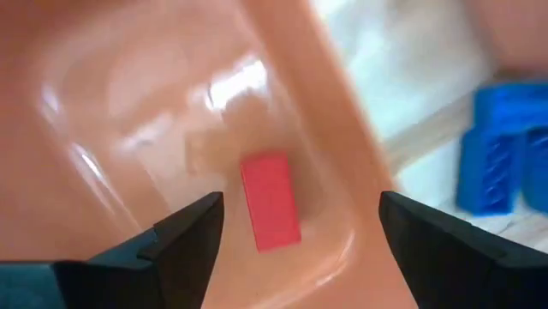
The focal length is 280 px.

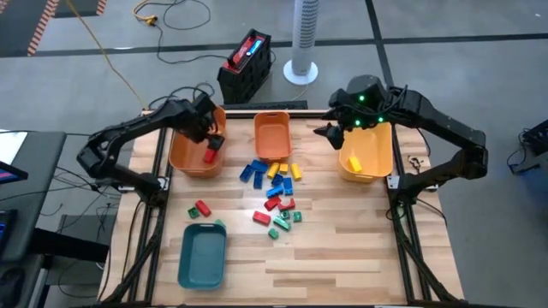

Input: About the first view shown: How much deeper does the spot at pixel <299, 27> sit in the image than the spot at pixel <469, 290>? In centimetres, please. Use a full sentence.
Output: The spot at pixel <299, 27> sits deeper in the scene than the spot at pixel <469, 290>, by 12.6 centimeters.
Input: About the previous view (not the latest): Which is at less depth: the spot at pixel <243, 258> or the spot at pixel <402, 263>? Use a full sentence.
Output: Comparing how far the spot at pixel <243, 258> and the spot at pixel <402, 263> are from the camera, the nearer is the spot at pixel <402, 263>.
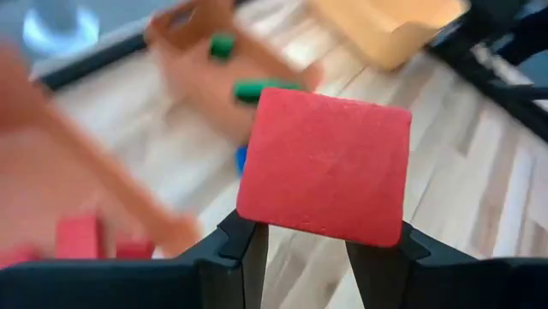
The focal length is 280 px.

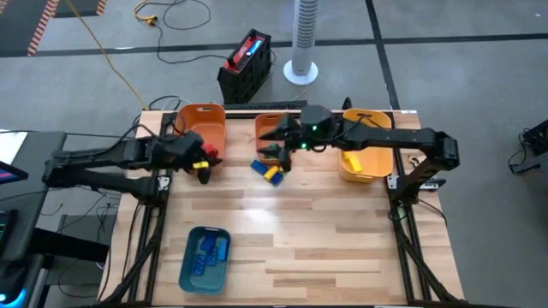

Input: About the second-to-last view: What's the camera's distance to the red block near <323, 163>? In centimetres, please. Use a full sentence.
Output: From where the picture was taken, the red block near <323, 163> is about 6.9 centimeters away.
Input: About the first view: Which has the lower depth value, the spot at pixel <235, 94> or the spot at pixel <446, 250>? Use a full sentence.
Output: Of the spot at pixel <446, 250> and the spot at pixel <235, 94>, the one nearer the lens is the spot at pixel <446, 250>.
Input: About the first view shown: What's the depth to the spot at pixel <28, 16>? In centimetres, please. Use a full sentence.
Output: Measured from the camera, the spot at pixel <28, 16> is 14.9 centimeters away.
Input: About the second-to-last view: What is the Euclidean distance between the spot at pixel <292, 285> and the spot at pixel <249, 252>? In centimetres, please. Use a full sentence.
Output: The distance separating the spot at pixel <292, 285> and the spot at pixel <249, 252> is roughly 27.4 centimeters.
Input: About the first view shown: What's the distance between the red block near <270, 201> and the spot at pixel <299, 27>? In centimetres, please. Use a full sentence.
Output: The straight-line distance between the red block near <270, 201> and the spot at pixel <299, 27> is 12.0 centimeters.
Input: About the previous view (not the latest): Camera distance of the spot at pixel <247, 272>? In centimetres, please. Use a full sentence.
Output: From the lens, the spot at pixel <247, 272> is about 6.5 centimeters away.
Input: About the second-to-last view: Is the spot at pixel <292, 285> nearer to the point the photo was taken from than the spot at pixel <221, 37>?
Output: yes
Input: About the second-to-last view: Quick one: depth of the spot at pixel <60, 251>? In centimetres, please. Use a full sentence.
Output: The z-distance from the camera to the spot at pixel <60, 251> is 23.8 centimeters.
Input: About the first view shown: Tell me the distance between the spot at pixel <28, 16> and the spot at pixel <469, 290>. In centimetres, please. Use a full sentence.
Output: The actual distance between the spot at pixel <28, 16> and the spot at pixel <469, 290> is close to 22.6 centimeters.
